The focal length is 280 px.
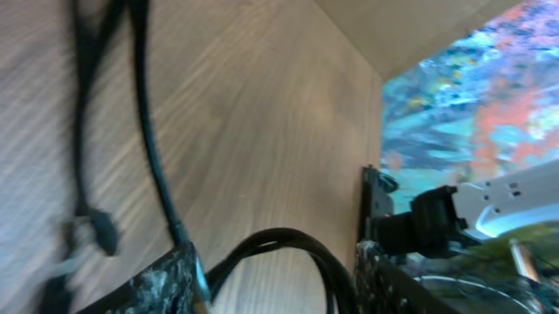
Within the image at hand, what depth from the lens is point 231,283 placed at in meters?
0.304

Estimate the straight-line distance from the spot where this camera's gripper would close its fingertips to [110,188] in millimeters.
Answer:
228

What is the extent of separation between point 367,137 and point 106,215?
53.7 centimetres

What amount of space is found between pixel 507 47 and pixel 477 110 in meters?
0.205

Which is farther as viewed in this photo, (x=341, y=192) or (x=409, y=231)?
(x=341, y=192)

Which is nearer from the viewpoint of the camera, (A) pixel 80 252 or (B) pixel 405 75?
(A) pixel 80 252

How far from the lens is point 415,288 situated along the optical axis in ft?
0.212

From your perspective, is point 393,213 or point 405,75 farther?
point 405,75

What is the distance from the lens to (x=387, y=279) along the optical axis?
0.070 metres

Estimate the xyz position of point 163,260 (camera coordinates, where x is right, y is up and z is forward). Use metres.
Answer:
(-0.032, -0.028, 0.076)

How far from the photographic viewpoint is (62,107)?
0.260m

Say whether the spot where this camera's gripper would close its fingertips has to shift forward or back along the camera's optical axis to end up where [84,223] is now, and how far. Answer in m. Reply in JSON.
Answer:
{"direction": "forward", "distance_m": 0.143}

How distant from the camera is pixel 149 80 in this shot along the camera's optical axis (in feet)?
1.088

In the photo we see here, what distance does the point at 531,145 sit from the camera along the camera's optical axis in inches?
36.02

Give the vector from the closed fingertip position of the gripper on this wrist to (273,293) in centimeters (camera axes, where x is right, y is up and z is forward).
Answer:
(-0.7, -12.7, 23.9)

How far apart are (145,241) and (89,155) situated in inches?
3.72

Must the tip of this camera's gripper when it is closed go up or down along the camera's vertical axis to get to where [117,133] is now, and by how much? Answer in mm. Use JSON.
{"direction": "up", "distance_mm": 58}

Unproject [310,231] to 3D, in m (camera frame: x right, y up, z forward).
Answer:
(0.044, -0.108, 0.412)

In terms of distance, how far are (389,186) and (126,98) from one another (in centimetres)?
48.8

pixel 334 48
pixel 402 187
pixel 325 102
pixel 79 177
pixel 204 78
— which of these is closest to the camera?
pixel 79 177

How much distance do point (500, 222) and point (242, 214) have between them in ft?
0.972

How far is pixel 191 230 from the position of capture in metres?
0.298

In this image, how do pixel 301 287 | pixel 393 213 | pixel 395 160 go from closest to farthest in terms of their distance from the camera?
pixel 301 287
pixel 393 213
pixel 395 160

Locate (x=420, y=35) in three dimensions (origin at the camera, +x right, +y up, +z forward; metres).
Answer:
(0.374, 0.326, 0.751)

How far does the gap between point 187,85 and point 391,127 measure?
838mm

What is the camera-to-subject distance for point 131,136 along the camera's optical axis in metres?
0.293

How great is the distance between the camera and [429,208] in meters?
0.383
